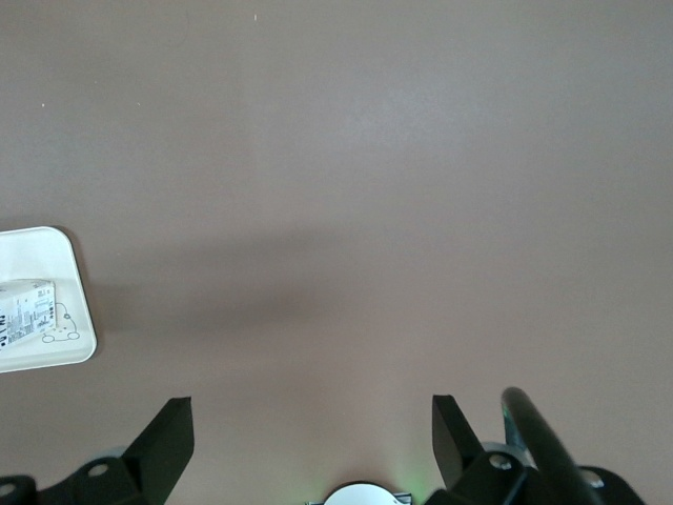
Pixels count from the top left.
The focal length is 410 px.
What depth would a depth sensor at the camera report for pixel (x=226, y=177) (inches)? Answer: 23.5 inches, roughly.
The milk at (x=31, y=315) — depth (inches)? Answer: Around 22.8 inches.
Give an estimate of the distance between pixel (x=569, y=33) and the milk at (x=31, y=315). I need it in inches. Answer: It's about 33.9 inches.
